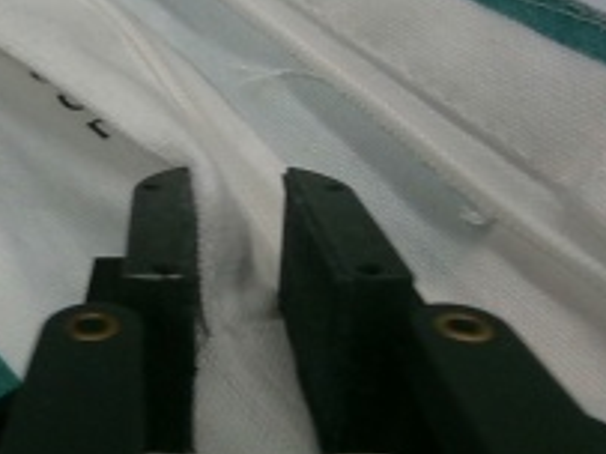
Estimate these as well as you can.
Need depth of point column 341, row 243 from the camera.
about 0.084 m
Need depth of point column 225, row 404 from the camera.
about 0.096 m
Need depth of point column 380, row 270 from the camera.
about 0.079 m
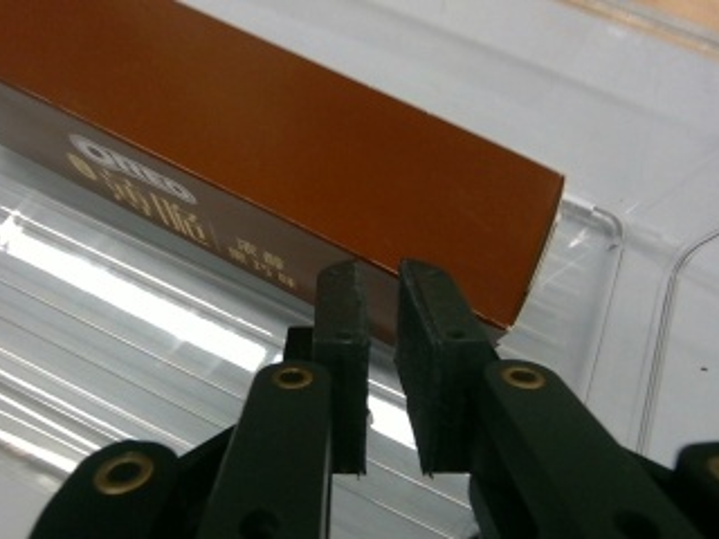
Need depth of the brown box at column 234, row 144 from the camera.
about 0.109 m
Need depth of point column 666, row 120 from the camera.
about 0.219 m
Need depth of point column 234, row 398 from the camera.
about 0.154 m
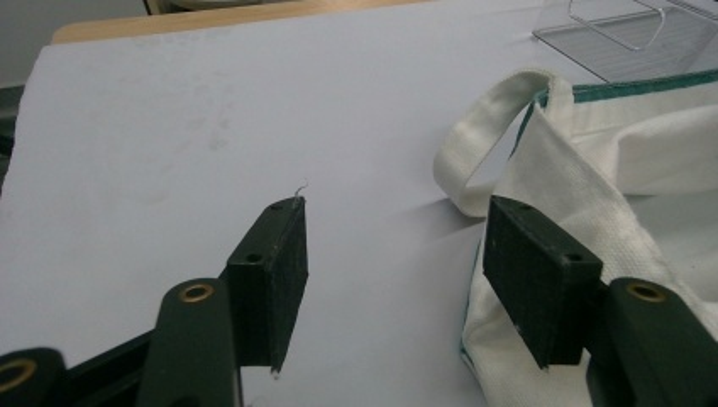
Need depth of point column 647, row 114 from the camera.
about 0.181 m
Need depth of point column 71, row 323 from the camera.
about 0.164 m
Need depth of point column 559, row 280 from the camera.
about 0.071 m
